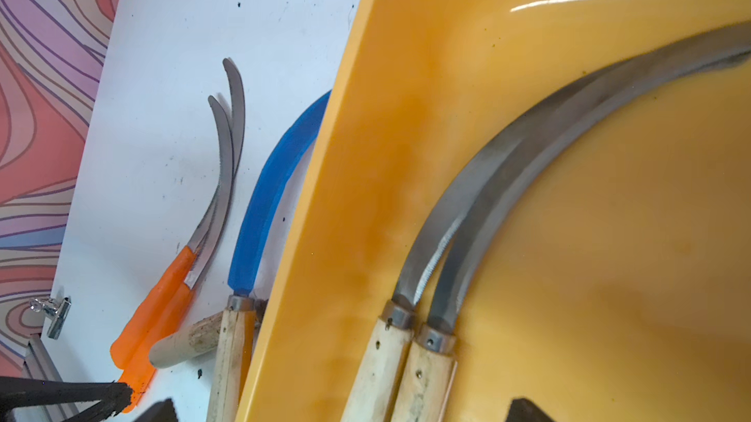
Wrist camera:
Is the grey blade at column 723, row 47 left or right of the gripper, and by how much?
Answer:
right: 130 mm
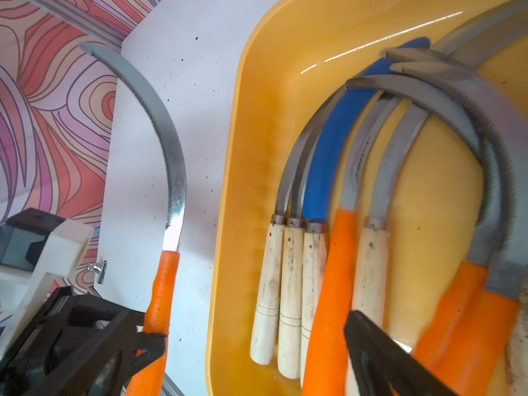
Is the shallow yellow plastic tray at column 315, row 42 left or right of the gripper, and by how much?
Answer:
right: 68 mm
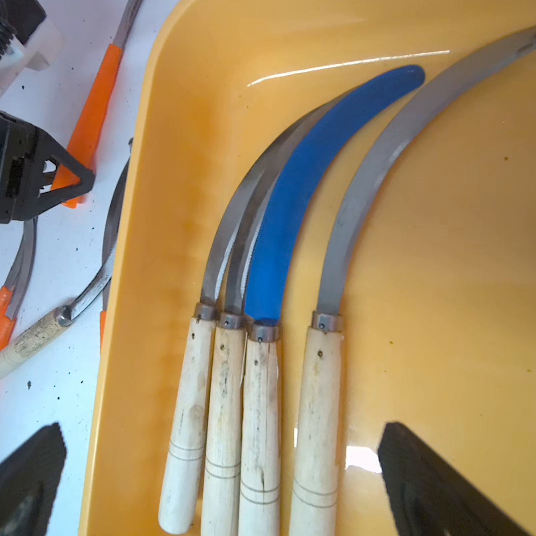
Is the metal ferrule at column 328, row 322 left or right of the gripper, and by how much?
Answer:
right: 55 mm
